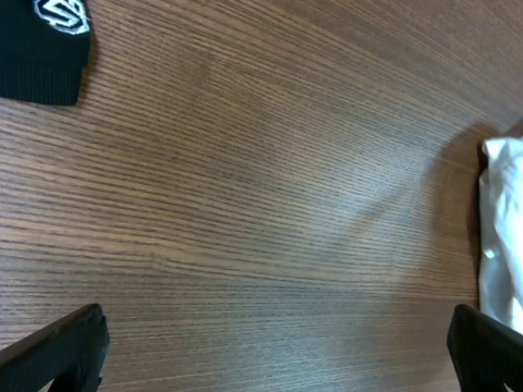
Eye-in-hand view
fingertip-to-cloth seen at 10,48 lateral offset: 8.6 cm to the left
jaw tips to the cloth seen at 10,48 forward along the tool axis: 5.0 cm
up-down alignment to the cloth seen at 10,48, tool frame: 6.6 cm up
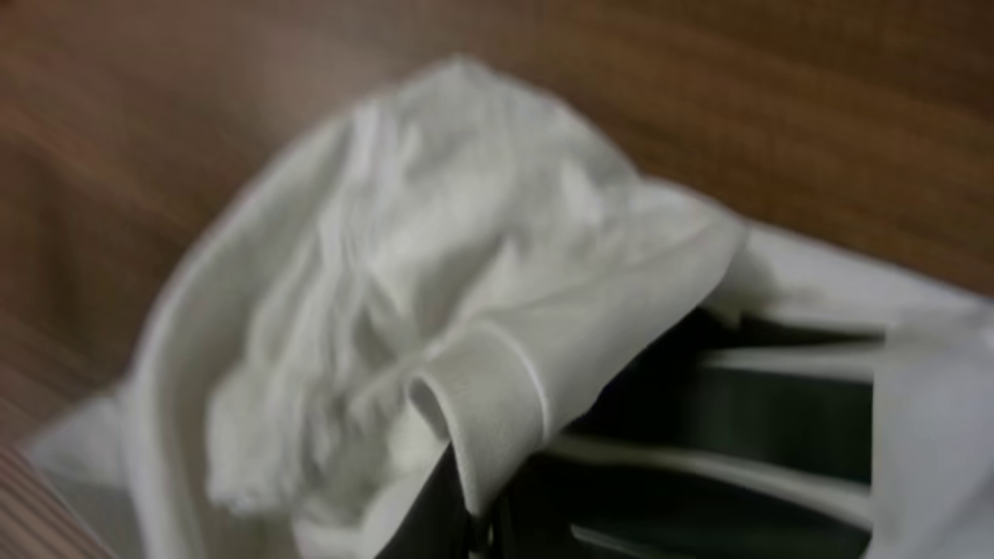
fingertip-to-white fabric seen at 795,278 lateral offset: 9.2 cm to the right
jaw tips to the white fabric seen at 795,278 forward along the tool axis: 6.7 cm
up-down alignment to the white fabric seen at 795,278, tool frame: 0.8 cm up
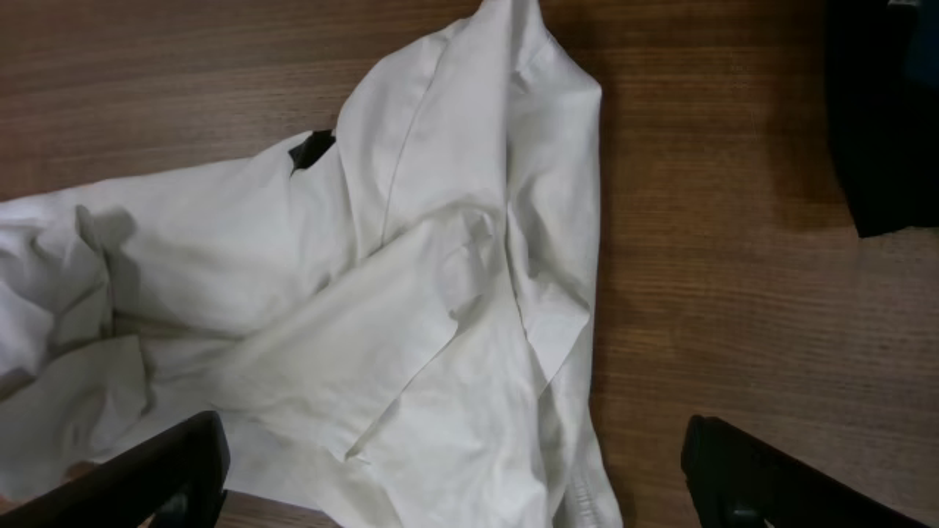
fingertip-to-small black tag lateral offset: 8.1 cm to the left
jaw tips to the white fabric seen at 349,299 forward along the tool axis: 14.5 cm
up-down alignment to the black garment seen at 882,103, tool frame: 5.1 cm up
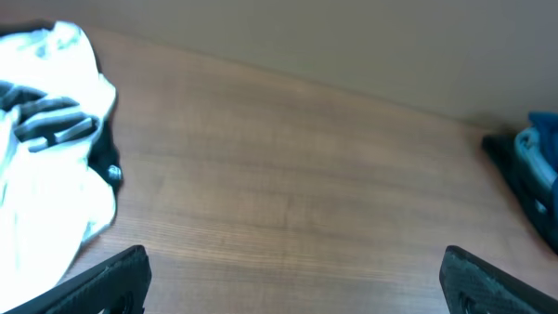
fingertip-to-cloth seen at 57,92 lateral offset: 30.2 cm to the left
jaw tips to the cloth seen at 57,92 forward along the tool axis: 29.9 cm
